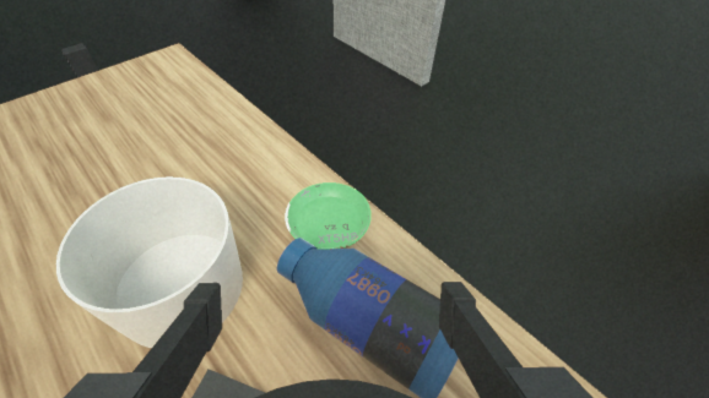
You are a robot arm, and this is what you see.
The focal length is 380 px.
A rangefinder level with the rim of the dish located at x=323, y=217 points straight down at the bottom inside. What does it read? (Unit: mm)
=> 10
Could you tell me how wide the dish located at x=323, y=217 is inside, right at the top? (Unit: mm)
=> 69
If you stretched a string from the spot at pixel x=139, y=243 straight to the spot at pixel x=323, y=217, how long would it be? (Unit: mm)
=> 145
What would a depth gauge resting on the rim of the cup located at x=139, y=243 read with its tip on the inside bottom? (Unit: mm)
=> 63
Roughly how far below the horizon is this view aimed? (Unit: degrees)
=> 50
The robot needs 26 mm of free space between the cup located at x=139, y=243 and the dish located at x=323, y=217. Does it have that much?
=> yes
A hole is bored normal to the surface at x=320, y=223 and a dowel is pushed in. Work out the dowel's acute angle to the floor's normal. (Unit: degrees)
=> 0
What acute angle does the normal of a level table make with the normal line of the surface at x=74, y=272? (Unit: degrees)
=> 87
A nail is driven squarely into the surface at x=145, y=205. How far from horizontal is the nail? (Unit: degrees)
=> 3
